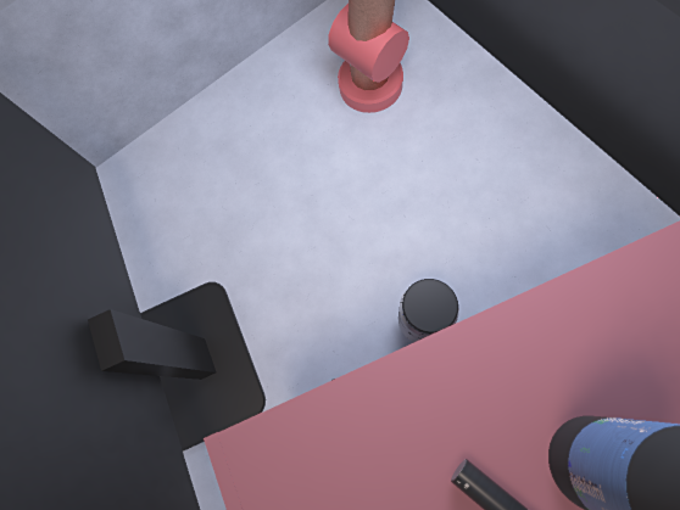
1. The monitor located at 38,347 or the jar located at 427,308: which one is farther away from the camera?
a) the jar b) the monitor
a
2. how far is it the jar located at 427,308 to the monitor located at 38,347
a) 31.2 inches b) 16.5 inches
b
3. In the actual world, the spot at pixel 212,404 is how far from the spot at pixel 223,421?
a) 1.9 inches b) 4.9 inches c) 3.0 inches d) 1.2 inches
d
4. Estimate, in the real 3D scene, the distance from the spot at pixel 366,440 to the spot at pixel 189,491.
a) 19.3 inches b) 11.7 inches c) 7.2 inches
b
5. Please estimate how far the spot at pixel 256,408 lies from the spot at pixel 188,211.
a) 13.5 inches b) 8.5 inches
a
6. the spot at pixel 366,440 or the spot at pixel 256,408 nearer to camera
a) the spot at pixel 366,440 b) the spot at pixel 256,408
a
